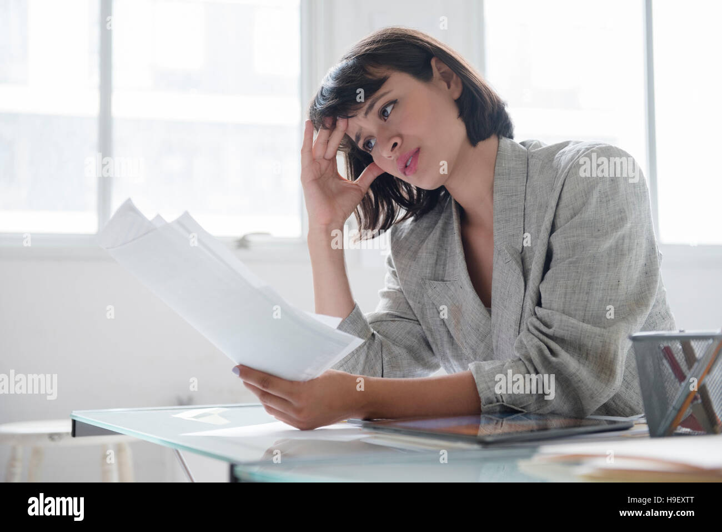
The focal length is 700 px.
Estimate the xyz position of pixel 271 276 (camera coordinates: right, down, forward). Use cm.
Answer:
(-33, 4, 252)

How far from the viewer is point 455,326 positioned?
114cm

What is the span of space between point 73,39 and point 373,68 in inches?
68.1

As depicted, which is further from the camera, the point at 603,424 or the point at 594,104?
the point at 594,104

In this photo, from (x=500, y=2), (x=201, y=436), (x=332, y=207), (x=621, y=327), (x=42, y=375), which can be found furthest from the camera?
(x=500, y=2)

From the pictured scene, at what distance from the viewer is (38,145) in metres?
2.38

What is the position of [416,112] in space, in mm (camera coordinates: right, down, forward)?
(93, -258, 1172)

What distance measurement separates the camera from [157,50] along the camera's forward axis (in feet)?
8.30

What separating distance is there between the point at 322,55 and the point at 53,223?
45.4 inches

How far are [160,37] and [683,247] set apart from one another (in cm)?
229

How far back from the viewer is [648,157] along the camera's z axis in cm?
305

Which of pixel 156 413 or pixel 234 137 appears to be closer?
pixel 156 413

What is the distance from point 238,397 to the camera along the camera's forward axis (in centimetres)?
245

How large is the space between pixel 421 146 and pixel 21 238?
5.49 ft

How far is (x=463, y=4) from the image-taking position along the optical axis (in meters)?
2.79

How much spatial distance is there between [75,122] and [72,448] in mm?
1107

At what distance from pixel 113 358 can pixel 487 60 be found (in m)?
1.86

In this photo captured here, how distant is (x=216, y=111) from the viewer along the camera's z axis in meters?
2.58

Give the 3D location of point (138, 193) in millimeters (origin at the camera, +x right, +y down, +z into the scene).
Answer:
(-795, -257, 2480)

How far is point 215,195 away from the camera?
2551mm

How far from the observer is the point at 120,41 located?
250cm
